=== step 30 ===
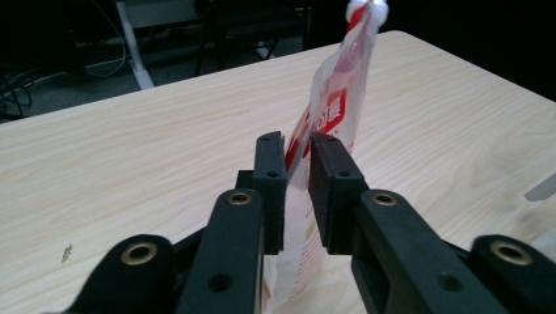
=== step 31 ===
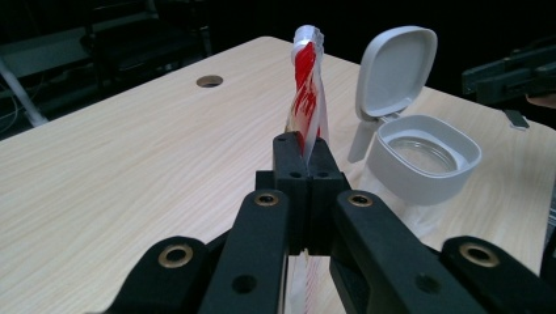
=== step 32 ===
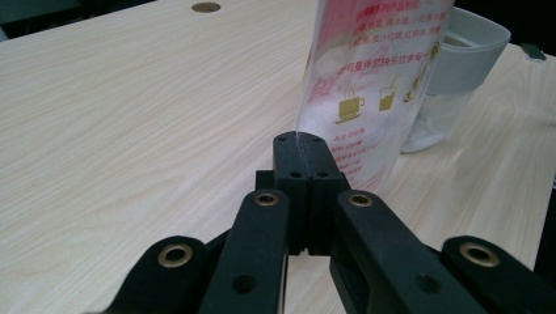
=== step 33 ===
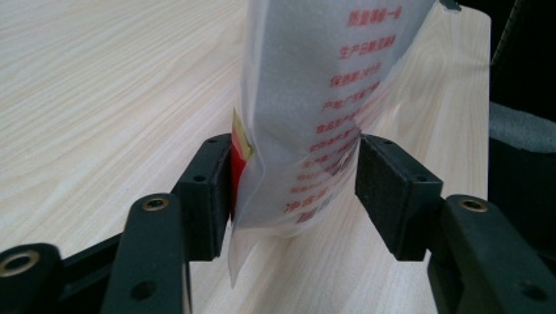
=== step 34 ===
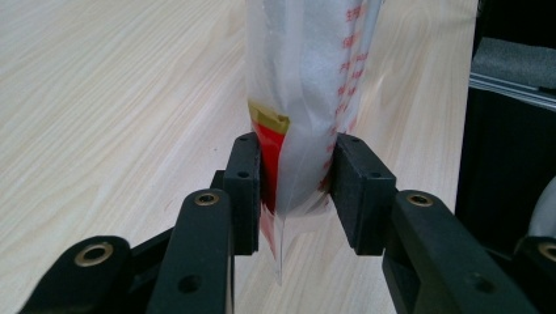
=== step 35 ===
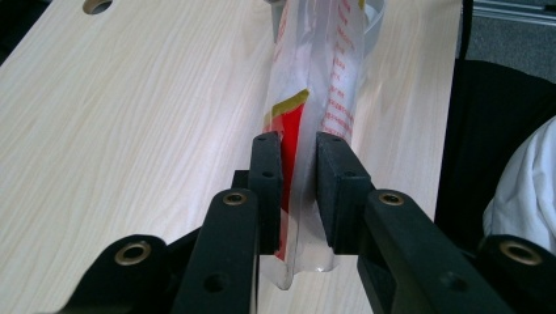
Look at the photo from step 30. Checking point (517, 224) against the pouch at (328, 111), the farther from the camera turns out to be point (517, 224).
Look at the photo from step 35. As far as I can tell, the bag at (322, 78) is 11.6 cm from the camera.
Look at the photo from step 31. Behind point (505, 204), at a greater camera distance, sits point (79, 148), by 6.4 cm.
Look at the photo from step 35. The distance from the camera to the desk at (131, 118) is 34.9 cm.
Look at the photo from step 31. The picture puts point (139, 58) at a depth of 111.6 cm.
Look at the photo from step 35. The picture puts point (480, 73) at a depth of 40.4 cm.
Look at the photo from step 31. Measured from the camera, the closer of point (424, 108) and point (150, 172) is point (150, 172).
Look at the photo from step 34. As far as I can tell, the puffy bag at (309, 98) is 7.6 cm from the camera.
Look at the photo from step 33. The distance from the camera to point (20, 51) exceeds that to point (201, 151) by 15.1 cm.
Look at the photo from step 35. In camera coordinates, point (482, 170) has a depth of 35.4 cm.
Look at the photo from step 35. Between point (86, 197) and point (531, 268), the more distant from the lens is point (86, 197).
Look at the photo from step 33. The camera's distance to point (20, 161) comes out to 17.3 cm.
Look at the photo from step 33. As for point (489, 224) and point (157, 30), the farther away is point (157, 30).
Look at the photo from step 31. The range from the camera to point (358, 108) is 25.3 cm.
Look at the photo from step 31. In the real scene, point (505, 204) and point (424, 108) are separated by 19.9 cm, point to point.
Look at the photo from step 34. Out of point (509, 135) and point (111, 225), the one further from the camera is point (509, 135).
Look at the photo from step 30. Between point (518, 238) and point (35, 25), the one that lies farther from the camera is point (35, 25).
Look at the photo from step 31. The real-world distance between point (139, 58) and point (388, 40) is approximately 113.9 cm.
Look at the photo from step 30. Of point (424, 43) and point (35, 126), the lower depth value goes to point (35, 126).
